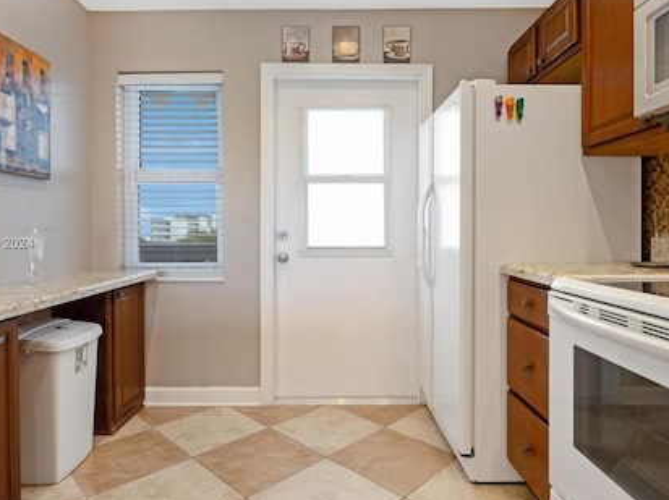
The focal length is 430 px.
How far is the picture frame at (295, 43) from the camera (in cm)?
255.7
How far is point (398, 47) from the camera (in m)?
2.56
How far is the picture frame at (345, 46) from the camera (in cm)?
255.5
